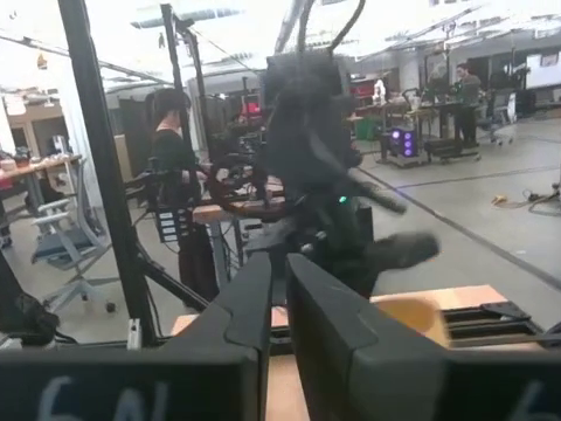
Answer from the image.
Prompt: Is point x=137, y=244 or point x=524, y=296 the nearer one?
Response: Point x=137, y=244

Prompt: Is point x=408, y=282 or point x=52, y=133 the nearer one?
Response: Point x=408, y=282

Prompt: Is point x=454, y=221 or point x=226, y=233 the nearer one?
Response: Point x=226, y=233

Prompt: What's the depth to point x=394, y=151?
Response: ~5.69 m

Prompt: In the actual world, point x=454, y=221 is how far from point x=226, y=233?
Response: ~2.68 m

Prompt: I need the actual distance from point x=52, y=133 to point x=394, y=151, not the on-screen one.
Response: ~4.68 m

